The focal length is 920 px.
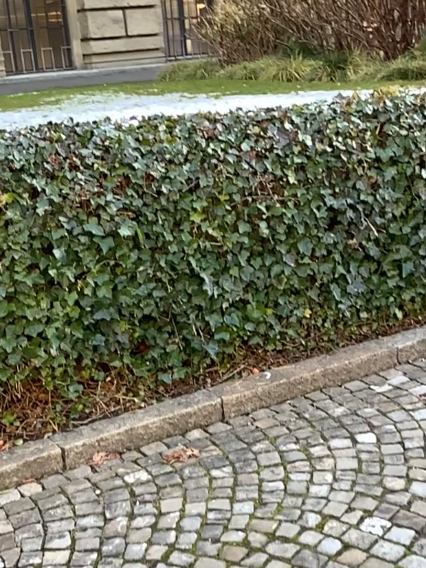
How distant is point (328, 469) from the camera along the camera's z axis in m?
3.41

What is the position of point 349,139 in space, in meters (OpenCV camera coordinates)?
(0.66, -0.70, 4.48)

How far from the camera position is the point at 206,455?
140 inches

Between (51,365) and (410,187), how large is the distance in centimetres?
207

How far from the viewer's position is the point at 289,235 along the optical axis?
433 cm

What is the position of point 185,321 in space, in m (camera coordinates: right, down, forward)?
(-0.12, 0.17, 4.06)

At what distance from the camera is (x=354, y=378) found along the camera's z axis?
4.20 m

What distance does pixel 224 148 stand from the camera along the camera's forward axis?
4.16 meters

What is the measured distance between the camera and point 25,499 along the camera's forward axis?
11.0 ft

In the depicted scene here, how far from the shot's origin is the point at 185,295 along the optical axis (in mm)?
4043

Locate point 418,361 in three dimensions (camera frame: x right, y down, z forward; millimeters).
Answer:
(988, 368, 4365)

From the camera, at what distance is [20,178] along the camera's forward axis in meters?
3.68

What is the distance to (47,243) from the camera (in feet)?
12.1
